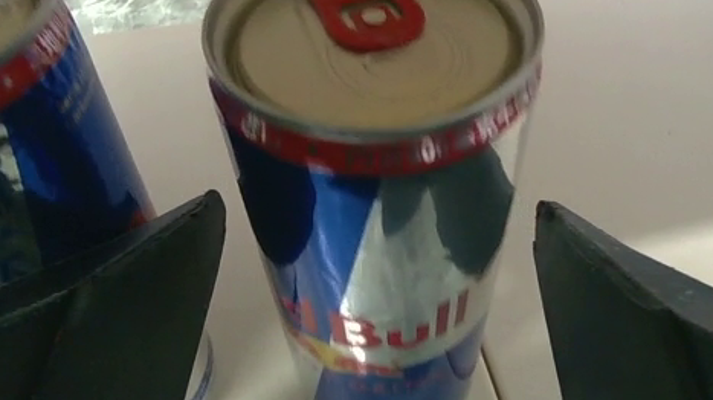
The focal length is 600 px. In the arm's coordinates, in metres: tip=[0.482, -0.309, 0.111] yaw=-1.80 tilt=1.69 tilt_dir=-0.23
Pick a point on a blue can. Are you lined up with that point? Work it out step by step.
Blue can: pixel (374, 54)
Spot straight below the gripper: (377, 212)
Gap right in the image ≈ -0.001 m
Gap up in the image ≈ -0.023 m (measured in the arm's xy plane; from this camera angle, the point appears above the landing spot)
Image right, in the arm's axes = (cos(yaw), sin(yaw)) = (cos(-1.80), sin(-1.80)) = (-0.227, -0.974)
Image up, in the arm's axes = (-sin(yaw), cos(yaw)) = (0.974, -0.227)
Move = gap right × image right + gap up × image up = -0.001 × (-0.227, -0.974) + (-0.023) × (0.974, -0.227) = (-0.022, 0.006) m
Target = tip + move = (0.482, -0.309) + (-0.022, 0.006) = (0.460, -0.303) m
Length of the move = √((-0.022)² + 0.006²) = 0.023 m
Lined up (within 0.02 m)? 0.023 ≥ 0.02, so no
